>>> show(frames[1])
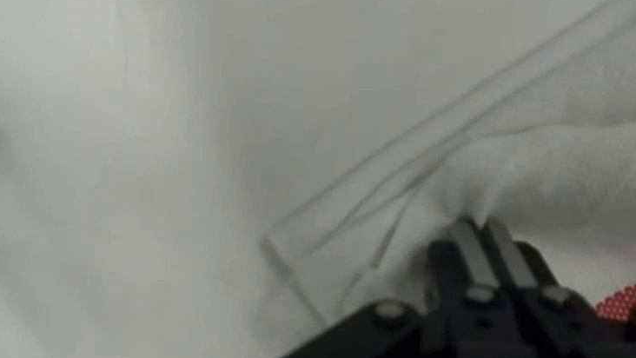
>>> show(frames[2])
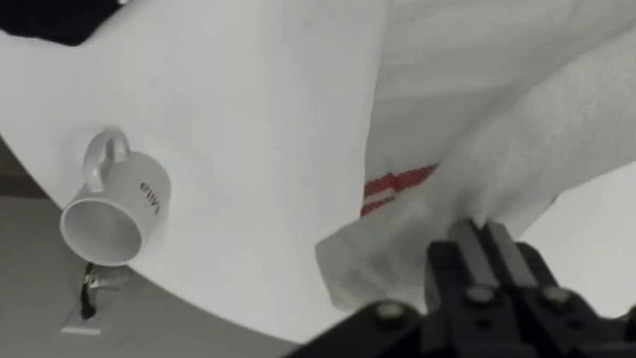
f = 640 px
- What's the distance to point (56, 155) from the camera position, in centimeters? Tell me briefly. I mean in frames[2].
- It's 71.1cm away.
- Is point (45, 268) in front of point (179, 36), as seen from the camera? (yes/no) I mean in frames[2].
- no
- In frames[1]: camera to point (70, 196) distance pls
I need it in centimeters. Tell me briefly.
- It's 19.1cm away.
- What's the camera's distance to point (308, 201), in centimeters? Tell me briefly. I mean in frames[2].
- Looks like 70.4cm.
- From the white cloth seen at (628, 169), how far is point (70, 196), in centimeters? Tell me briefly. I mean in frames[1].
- Roughly 15.3cm.
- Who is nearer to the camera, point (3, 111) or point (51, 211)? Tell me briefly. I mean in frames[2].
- The closer one is point (3, 111).
